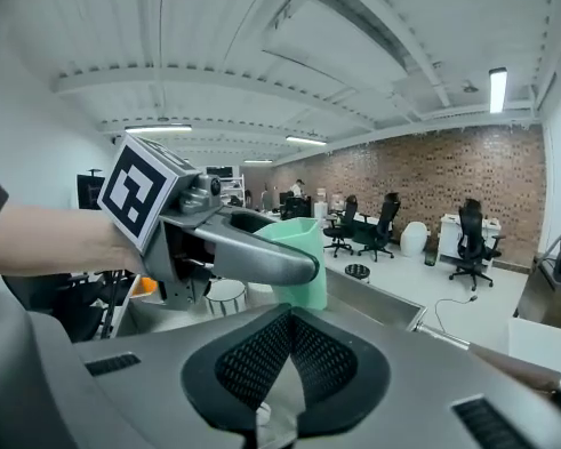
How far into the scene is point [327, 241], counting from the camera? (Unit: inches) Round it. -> 152 in
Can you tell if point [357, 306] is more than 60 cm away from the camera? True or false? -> false
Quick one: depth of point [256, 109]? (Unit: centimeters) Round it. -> 305 cm
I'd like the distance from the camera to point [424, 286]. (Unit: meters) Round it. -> 1.89 m
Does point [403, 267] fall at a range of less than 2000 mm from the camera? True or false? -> false
